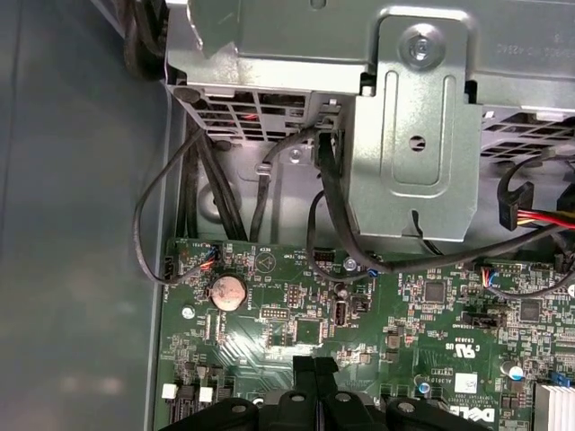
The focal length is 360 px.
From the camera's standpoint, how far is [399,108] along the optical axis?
0.13m

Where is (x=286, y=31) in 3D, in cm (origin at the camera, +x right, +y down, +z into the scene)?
(-0.1, -7.1, 13.3)

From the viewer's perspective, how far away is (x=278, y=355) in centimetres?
21.1

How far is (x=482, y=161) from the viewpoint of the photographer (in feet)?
0.74

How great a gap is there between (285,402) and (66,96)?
0.12m

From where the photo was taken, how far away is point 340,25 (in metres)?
0.13

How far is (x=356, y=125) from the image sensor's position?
0.13 metres

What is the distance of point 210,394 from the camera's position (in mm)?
194

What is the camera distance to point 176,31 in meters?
0.14

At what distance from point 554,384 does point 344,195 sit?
0.18 metres

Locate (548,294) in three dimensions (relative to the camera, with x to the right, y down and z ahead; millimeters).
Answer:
(157, 45, 212)

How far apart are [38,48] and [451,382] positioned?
0.25 metres

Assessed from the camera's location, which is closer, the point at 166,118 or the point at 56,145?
the point at 56,145

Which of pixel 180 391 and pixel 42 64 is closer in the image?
pixel 42 64

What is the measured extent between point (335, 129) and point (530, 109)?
0.08m

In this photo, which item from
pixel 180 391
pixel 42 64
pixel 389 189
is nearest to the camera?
pixel 42 64

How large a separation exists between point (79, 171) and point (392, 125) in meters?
0.12

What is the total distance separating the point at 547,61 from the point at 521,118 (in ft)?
0.08

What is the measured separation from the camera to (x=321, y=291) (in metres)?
0.21

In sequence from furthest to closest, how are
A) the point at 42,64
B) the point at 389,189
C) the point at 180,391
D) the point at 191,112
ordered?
the point at 180,391
the point at 191,112
the point at 389,189
the point at 42,64

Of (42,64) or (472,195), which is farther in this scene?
(472,195)

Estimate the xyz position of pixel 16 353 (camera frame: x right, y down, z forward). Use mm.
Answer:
(-77, 38, 100)

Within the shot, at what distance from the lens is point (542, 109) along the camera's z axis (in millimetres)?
136
